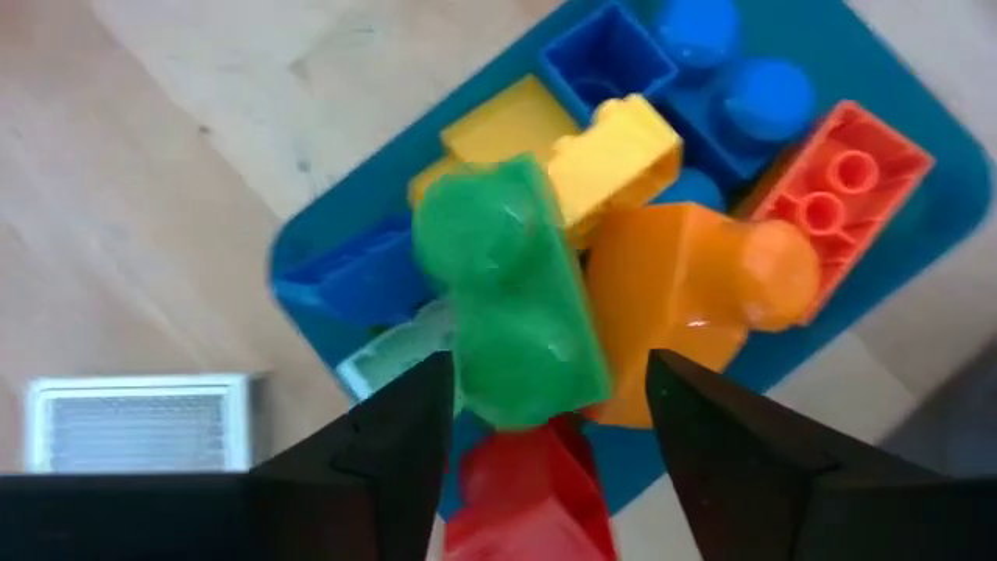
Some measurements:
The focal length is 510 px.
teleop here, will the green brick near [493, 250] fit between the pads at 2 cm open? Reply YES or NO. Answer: NO
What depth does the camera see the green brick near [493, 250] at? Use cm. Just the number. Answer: 11.4
